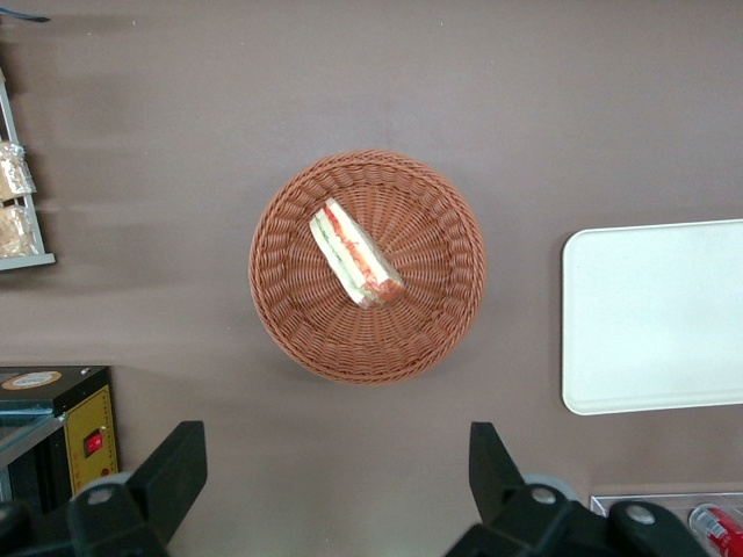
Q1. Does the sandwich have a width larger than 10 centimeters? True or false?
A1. False

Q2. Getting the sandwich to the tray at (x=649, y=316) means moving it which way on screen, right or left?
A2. Right

